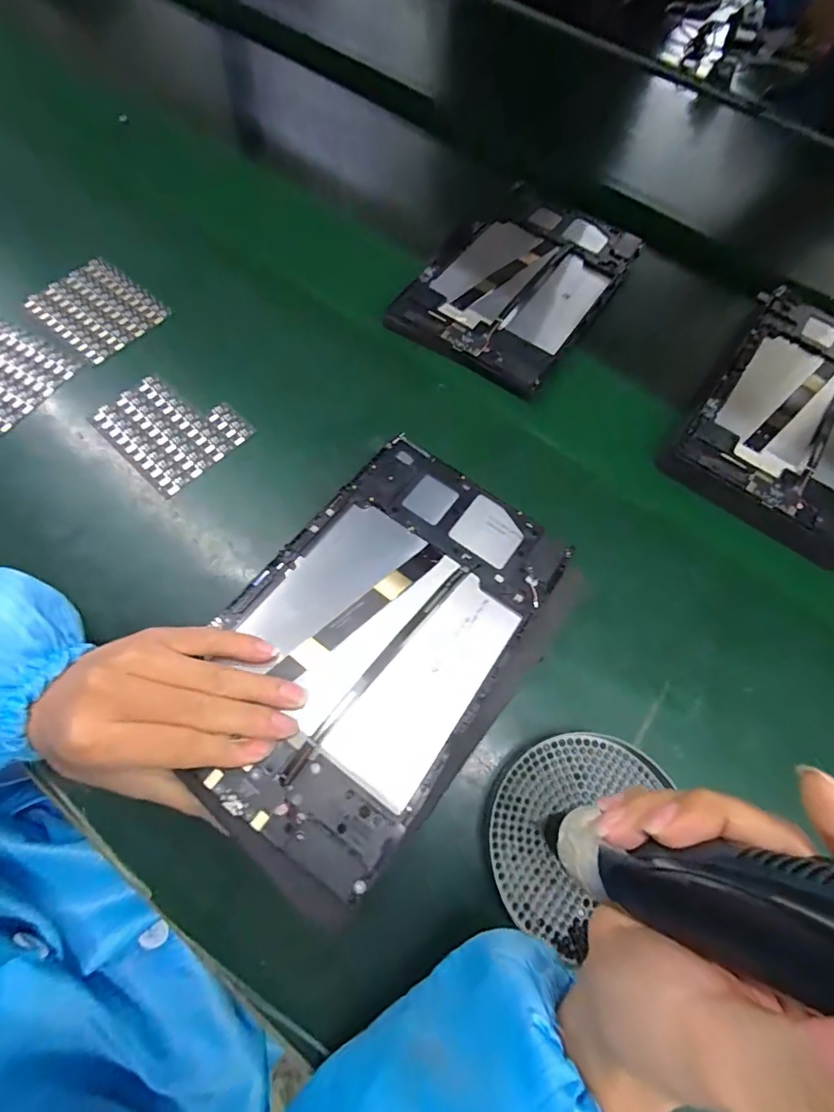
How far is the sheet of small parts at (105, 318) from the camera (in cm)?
39.6
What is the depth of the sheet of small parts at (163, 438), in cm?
36.2
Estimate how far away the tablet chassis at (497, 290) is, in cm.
43.6
